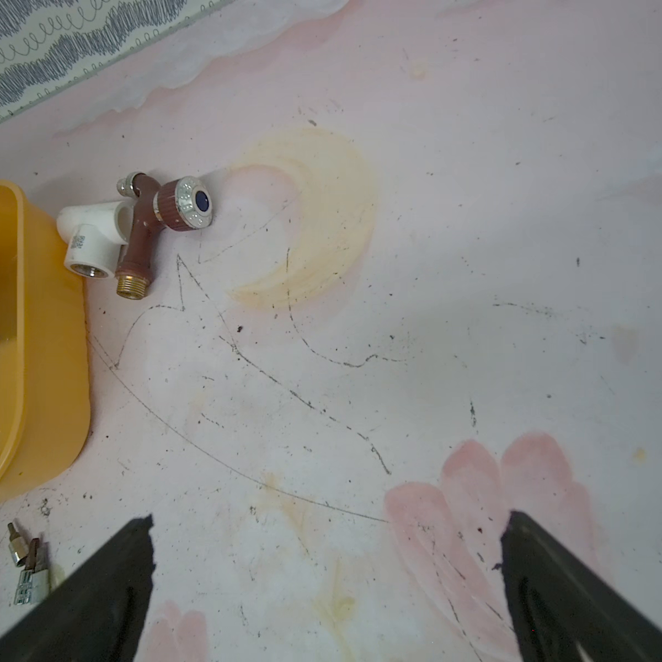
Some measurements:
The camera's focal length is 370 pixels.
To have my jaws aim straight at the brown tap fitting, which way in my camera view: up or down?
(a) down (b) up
(b)

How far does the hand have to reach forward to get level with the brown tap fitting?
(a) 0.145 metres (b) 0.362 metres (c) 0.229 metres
(c)

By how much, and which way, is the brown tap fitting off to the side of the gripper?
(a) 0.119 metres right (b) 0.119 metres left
(b)

